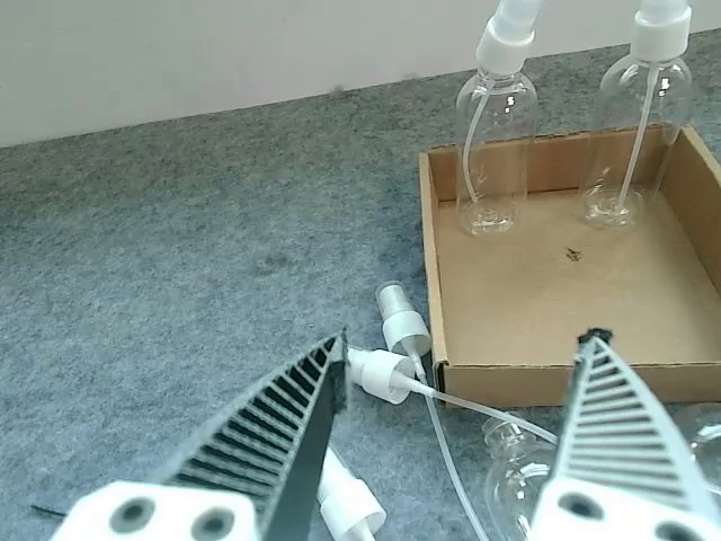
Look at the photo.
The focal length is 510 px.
Depth to the cardboard box located at 540,381, please. Answer in millimetres. Just the number.
218
How far is the surface at 582,52 beyond the surface at 492,384 as seen from the camera? Answer in millimetres. Just the number.
211
From the camera, how far is the uncapped bottle located at 514,473? Answer in millimetres. Just the number.
223
How far away from the viewer does the surface at 95,25 sit? Answer in millimetres. Just the number.
410
ok so the surface at 473,206 and the surface at 392,40, which one is further away from the camera in this shot
surface at 392,40
How far is the cardboard box located at 540,381 located from the uncapped bottle located at 514,473? Answer in millimetres. Just the number.
43
